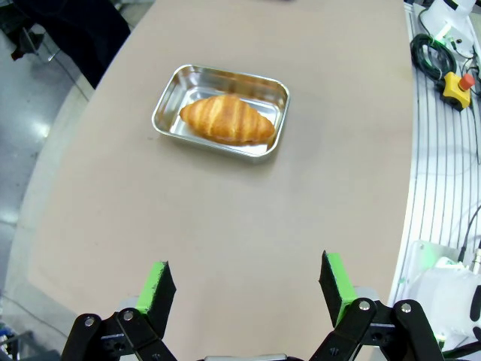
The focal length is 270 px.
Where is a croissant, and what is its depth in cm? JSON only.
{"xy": [226, 119], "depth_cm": 39.1}
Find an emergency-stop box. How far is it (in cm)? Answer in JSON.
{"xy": [457, 86], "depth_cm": 52.7}
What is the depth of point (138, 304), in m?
0.101
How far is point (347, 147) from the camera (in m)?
0.412
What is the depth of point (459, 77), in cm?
52.9
